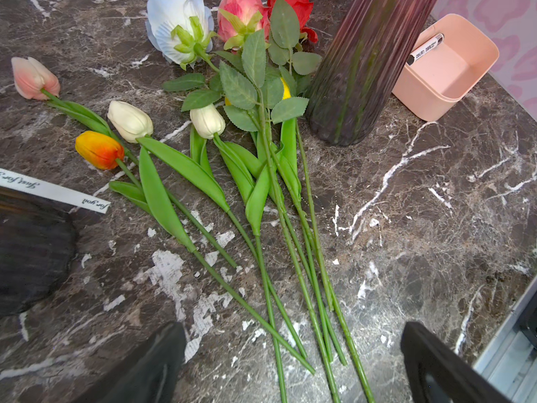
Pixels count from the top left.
Question: Sideways adjustment for the red rose at column 303, row 13? Report lengths in mm. Tell me briefly.
Answer: My estimate is 17 mm to the right.

Question: Is the red rose at column 303, row 13 higher or lower than the gripper's aim point in the wrist camera, and by what distance? Report lengths in mm. Tell me briefly.
Answer: Estimate: 167 mm up.

Question: What's the left-right and up-down distance between where the gripper is pointing and the slim leaf at column 191, row 80? Report lengths in mm. Tell me briefly.
Answer: Jog 126 mm to the left and 85 mm up.

Question: Is the target, the orange tulip at column 97, row 146, left or right of where the fingers are? Tell me briefly.
Answer: Hmm, left.

Question: wrist camera vertical offset from the gripper's centerline to the orange tulip at column 97, row 146
Report lengths in mm. Tell me briefly.
Answer: Around 29 mm up, I think.

